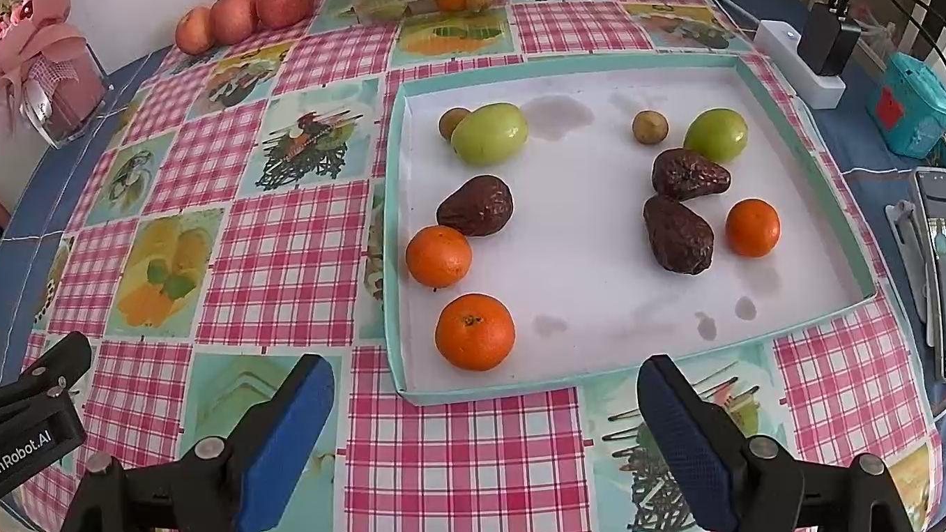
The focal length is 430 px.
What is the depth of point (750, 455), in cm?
6.4
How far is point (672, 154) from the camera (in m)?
0.24
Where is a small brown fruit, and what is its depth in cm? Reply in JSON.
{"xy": [649, 125], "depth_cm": 27.1}
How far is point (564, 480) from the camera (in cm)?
18.3
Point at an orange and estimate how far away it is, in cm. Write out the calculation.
Position in the image: (475, 332)
Opposite edges: (435, 332), (514, 332)
Apparent size = 514 - 435 = 79 px
Real size ≈ 3.8 cm
Distance from the camera = focal length * real size / apparent size = 430 * 3.8 / 79 = 20.7 cm
